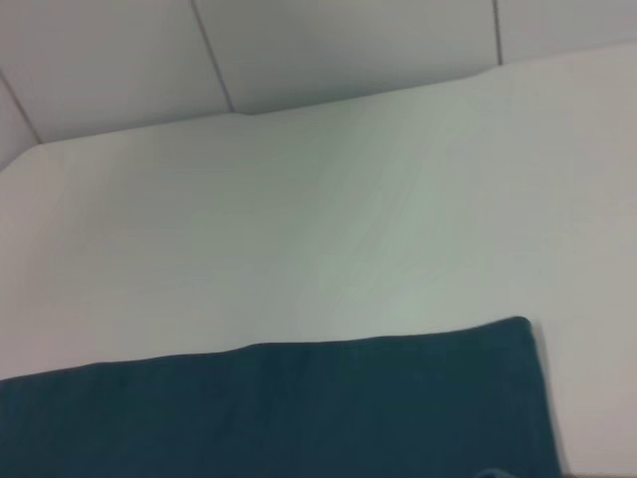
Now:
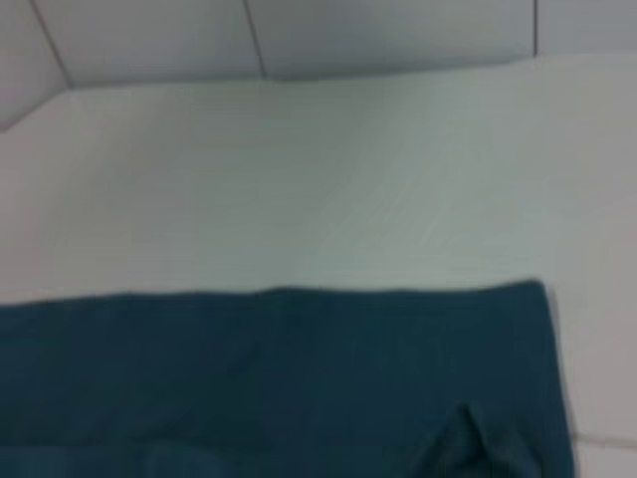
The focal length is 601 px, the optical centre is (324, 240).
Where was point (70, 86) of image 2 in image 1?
[38, 139]
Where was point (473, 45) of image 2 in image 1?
[437, 61]
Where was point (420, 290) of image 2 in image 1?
[402, 330]
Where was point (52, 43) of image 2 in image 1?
[15, 98]
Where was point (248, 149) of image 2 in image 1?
[219, 191]
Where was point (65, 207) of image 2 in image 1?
[36, 270]
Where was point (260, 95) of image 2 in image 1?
[229, 131]
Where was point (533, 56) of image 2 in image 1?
[499, 65]
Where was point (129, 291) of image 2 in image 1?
[104, 358]
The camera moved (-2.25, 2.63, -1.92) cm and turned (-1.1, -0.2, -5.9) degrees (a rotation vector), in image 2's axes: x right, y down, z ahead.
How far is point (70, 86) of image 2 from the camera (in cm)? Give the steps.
Match in image 1: (38, 139)
Lens distortion: small
With the camera's turn undone = (38, 139) rotated by (1.1, 0.2, 5.9) degrees = (52, 98)
Shift in x = 52 - 70 = -18 px
Pixels from centre = 52 - 324 = -272 px
Depth = (focal length · move right - pixels from centre · move ahead) / shift = (601 · (-2.25) - (-272) · (-1.92)) / (-18) = (-1352.25 - 522.24) / (-18) = -1874.49 / (-18) = 104.1 cm
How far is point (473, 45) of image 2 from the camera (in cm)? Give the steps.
Match in image 1: (437, 61)
Lens distortion: small
With the camera's turn undone = (437, 61) rotated by (1.1, 0.2, 5.9) degrees = (458, 61)
Shift in y = 61 - 45 = 16 px
Pixels from centre = 61 - 240 = -179 px
Depth = (focal length · move down - pixels from centre · move ahead) / shift = (601 · 2.63 - (-179) · (-1.92)) / 16 = (1580.63 - 343.68) / 16 = 1236.95 / 16 = 77.3 cm
